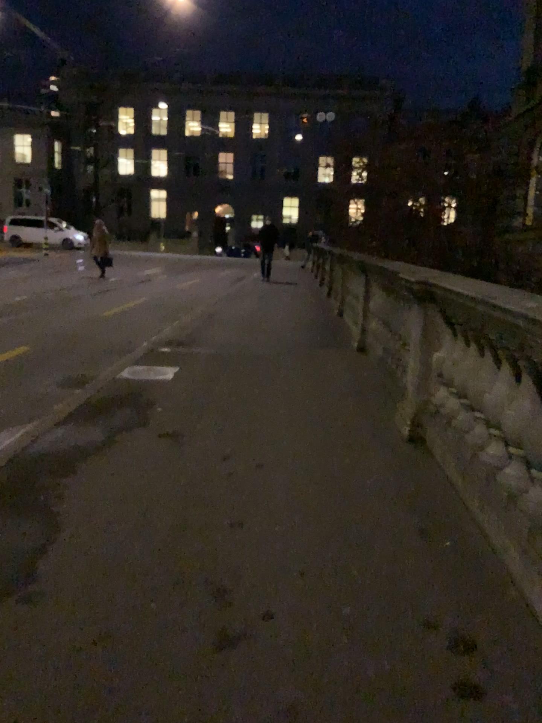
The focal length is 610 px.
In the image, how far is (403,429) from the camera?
398 centimetres

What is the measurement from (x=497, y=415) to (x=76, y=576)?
75.3 inches

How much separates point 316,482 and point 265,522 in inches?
21.0

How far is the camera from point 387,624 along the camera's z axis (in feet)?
6.81

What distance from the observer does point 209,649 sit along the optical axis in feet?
6.36

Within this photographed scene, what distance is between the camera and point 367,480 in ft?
10.8

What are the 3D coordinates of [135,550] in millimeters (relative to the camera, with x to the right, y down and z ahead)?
(-564, 827, 2541)

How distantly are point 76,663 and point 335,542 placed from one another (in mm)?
1172

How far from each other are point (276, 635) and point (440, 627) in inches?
22.0

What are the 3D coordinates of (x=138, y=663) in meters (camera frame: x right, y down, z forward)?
(-0.41, 0.96, 1.87)

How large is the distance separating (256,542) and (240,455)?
1.07 meters

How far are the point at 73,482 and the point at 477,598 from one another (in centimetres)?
208

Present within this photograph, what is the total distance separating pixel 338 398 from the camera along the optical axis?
4.95m

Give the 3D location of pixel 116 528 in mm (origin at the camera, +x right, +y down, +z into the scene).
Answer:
(-696, 788, 2734)

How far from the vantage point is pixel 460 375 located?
345 centimetres

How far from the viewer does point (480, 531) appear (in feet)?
8.61

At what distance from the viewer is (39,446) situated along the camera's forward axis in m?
3.82

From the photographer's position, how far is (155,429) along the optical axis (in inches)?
161
